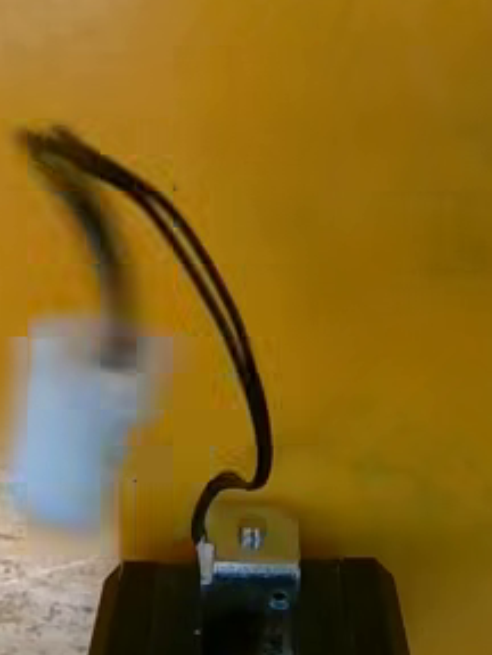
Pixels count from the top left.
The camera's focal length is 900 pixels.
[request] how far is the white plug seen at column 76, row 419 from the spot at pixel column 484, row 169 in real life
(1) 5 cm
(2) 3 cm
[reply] 1
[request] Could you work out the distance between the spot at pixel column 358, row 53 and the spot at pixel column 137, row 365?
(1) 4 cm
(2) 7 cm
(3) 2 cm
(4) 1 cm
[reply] 1
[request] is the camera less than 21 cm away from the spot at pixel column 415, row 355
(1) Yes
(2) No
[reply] 1
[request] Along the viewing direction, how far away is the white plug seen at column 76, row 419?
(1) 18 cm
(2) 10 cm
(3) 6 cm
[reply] 2
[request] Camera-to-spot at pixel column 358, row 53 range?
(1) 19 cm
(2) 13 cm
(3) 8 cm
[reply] 3
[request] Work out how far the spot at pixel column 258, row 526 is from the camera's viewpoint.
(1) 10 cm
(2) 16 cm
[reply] 1
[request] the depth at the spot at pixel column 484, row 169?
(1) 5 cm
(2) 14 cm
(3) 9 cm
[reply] 3
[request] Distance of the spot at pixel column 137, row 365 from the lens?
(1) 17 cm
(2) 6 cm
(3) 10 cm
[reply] 3
